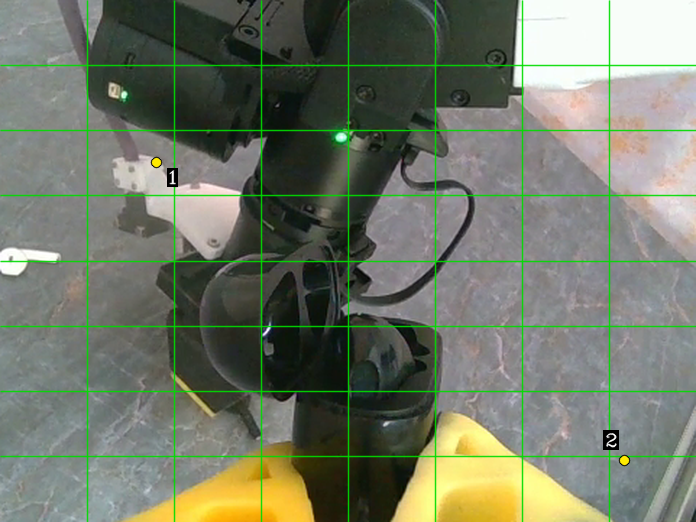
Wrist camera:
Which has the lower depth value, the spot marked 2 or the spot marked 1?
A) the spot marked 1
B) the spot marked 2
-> A
